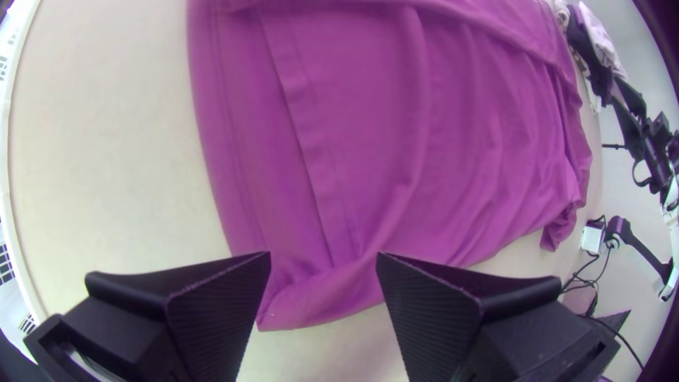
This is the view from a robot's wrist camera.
[request] what depth is pixel (502, 199) at
[reply] 0.190 metres
[request] Give me the depth of pixel (147, 116).
[reply] 0.122 metres
[request] In this image, is pixel (285, 235) over 0.07 metres away from the camera? (yes/no)
[reply] yes
[request] How much more remote from the camera is pixel (457, 252) than pixel (264, 50)?
[reply] 0.038 metres
[request] Give the depth of pixel (331, 276) relative to the camera.
[reply] 0.156 metres
